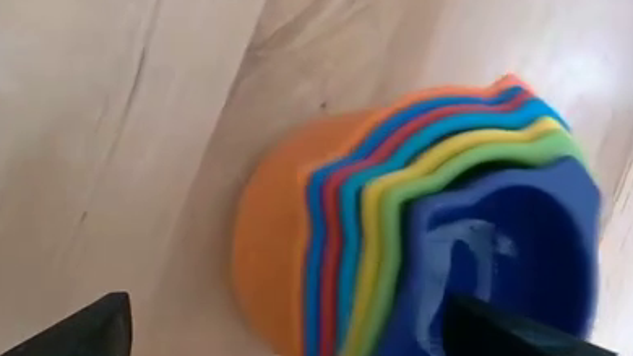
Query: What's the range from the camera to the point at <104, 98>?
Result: It's roughly 13.7 cm from the lens.
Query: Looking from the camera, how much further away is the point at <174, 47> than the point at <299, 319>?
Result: Looks like 3.7 cm.
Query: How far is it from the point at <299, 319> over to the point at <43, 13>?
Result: About 9.8 cm.
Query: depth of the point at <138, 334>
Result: It's 14.3 cm away.
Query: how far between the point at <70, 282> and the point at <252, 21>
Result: Best guess: 9.1 cm.
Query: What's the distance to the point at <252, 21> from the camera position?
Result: It's about 16.0 cm away.
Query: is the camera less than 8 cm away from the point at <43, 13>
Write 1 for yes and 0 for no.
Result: 0
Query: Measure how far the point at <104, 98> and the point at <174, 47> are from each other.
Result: My estimate is 2.5 cm.
